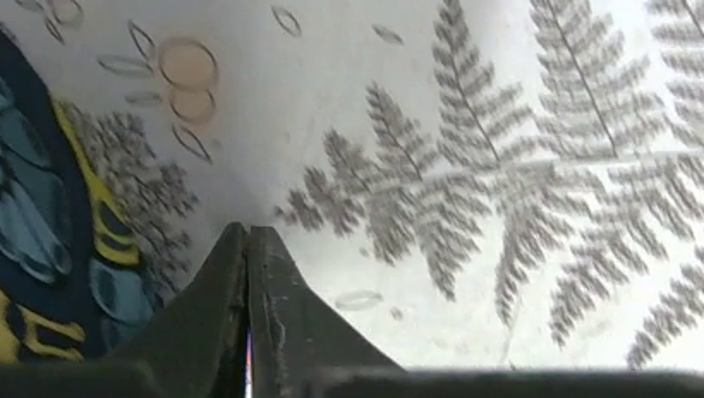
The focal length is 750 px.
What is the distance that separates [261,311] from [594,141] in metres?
0.08

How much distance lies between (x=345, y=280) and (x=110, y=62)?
64 millimetres

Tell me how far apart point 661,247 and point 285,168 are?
7.5 centimetres

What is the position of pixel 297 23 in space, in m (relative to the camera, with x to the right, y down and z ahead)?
(-0.010, -0.032, 0.132)

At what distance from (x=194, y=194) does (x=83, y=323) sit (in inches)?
1.38

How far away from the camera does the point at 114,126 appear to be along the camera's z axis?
140mm

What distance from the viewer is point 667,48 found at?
0.14m

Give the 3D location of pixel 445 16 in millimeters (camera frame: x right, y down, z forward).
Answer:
(16, -32, 133)

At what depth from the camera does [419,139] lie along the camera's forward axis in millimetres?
143

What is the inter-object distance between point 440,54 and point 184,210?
0.06m

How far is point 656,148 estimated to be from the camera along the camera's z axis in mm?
144

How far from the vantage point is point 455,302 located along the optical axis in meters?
0.16

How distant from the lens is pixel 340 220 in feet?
0.49

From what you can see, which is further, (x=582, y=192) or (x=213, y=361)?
(x=582, y=192)

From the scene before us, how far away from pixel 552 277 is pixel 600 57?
0.04m

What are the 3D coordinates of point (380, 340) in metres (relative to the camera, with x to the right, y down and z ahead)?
(0.005, 0.030, 0.162)

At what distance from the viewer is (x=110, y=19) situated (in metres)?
0.13

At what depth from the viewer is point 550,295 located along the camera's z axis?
0.518 ft

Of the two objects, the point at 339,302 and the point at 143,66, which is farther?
the point at 339,302

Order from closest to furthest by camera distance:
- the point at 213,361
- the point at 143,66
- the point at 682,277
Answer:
the point at 213,361 → the point at 143,66 → the point at 682,277

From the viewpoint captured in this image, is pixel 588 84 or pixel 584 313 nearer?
pixel 588 84

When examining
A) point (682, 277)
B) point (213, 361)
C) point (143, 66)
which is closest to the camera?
point (213, 361)

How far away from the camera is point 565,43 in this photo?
135 millimetres
